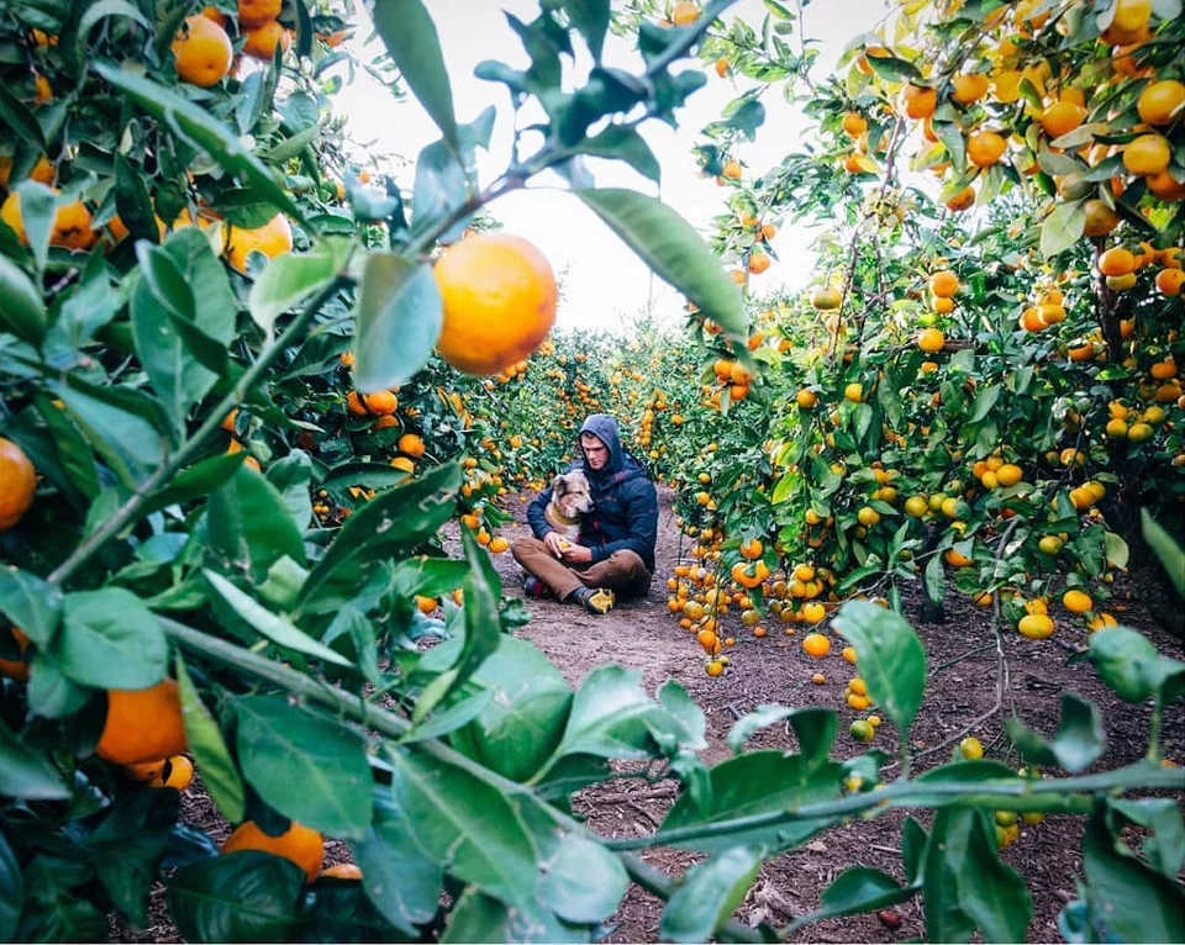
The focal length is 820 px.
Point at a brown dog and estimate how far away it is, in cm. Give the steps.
Position in the image: (568, 503)
Opposite edges: (563, 538), (575, 469)
Apparent size = sqrt((575 - 563)^2 + (538 - 469)^2) = 70 px
Actual size: about 37.0 cm
Distance from the camera = focal length * actual size / apparent size = 820 * 37.0 / 70 = 433.4 cm
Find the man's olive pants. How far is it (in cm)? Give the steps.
Position in the image: (589, 575)
Opposite edges: (515, 559), (649, 581)
Apparent size = sqrt((649 - 515)^2 + (581 - 559)^2) = 136 px
Actual size: about 63.7 cm
Distance from the camera = focal length * actual size / apparent size = 820 * 63.7 / 136 = 384.1 cm
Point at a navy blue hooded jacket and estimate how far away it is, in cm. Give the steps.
Position in the image: (611, 501)
Opposite edges: (595, 413), (648, 570)
Apparent size = sqrt((648 - 595)^2 + (570 - 413)^2) = 166 px
Actual size: about 84.7 cm
Distance from the camera = focal length * actual size / apparent size = 820 * 84.7 / 166 = 418.4 cm
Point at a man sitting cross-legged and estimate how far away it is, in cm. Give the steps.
Position in the image: (600, 529)
Opposite edges: (573, 601), (615, 421)
Apparent size = sqrt((615 - 573)^2 + (601 - 421)^2) = 185 px
Actual size: about 91.2 cm
Distance from the camera = focal length * actual size / apparent size = 820 * 91.2 / 185 = 404.2 cm
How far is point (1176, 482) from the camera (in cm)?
184.2
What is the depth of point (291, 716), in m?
0.976
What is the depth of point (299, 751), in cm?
96.8
